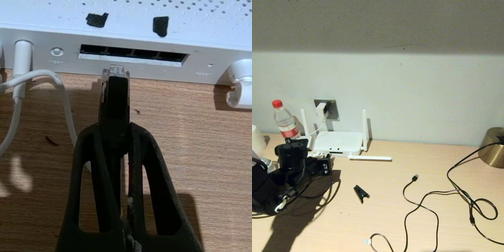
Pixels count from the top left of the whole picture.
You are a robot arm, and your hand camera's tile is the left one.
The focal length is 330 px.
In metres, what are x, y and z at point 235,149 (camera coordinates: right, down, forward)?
(0.061, 0.014, 0.193)

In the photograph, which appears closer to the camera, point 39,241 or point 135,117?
point 39,241

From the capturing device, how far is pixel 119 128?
0.396ft

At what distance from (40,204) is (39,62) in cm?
7.3

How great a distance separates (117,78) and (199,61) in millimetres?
65

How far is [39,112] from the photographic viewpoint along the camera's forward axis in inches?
6.57

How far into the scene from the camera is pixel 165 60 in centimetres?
17.7

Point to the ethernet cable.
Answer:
(115,70)

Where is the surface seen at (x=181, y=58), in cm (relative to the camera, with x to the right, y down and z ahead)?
(2.8, -3.5, 17.6)

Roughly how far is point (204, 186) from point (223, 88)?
6.3cm

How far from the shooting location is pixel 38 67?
0.171m

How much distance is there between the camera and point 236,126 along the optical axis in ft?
0.651

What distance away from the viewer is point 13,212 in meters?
0.144

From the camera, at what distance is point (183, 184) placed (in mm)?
175

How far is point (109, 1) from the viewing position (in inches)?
6.31

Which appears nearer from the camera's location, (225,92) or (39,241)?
(39,241)

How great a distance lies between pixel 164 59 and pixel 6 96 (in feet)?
0.277
